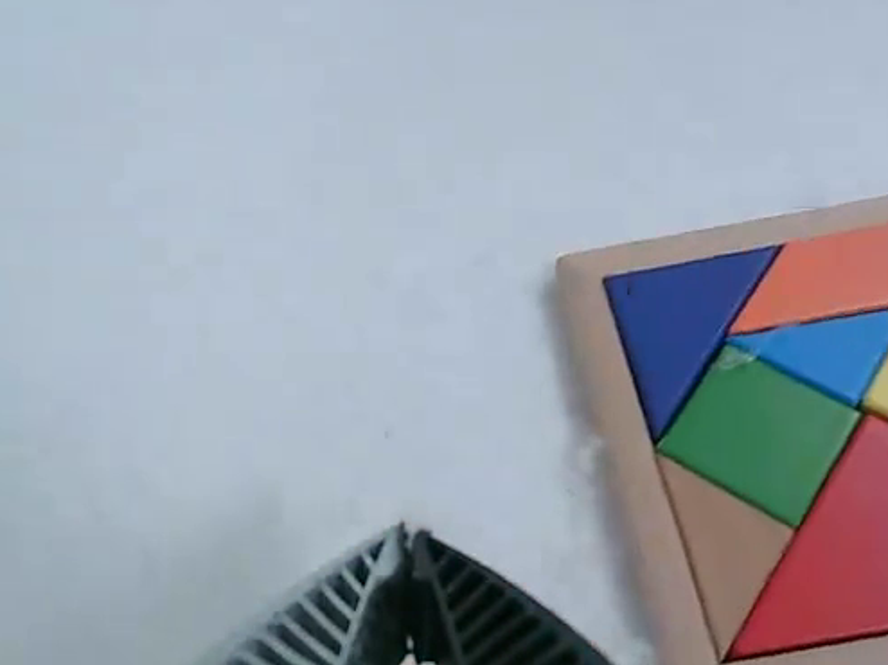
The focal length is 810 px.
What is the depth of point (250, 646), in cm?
9.9
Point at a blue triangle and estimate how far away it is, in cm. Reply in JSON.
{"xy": [836, 354], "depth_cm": 20.1}
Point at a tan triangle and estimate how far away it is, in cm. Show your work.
Pixel: (736, 543)
Opposite edges: (689, 557), (789, 526)
Apparent size = √((789 - 689)² + (557 - 526)²) = 105 px
Physical size ≈ 2.4 cm
Distance = focal length · physical size / apparent size = 810 · 2.4 / 105 = 18.5 cm
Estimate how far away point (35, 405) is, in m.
0.231
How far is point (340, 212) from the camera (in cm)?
24.9
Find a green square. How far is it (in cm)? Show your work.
Pixel: (755, 432)
Opposite edges: (692, 394), (828, 471)
Apparent size = √((828 - 692)² + (471 - 394)²) = 156 px
Physical size ≈ 3.5 cm
Distance = focal length · physical size / apparent size = 810 · 3.5 / 156 = 18.2 cm
